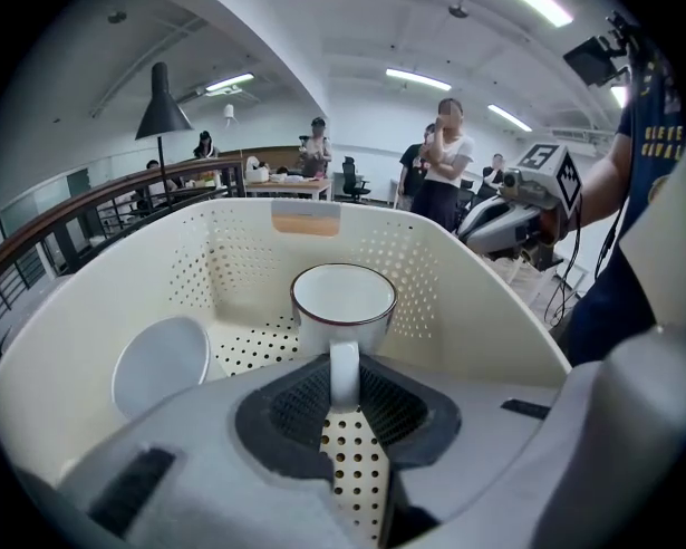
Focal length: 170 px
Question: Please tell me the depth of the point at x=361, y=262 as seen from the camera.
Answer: around 0.177 metres

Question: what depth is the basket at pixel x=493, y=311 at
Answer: around 0.070 metres

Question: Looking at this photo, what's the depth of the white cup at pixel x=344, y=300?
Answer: around 0.110 metres

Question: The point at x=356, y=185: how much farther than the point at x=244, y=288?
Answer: around 3.748 metres

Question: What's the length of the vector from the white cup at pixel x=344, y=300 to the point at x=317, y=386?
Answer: around 0.055 metres

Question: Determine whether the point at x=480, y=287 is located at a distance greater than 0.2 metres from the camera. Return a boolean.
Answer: false

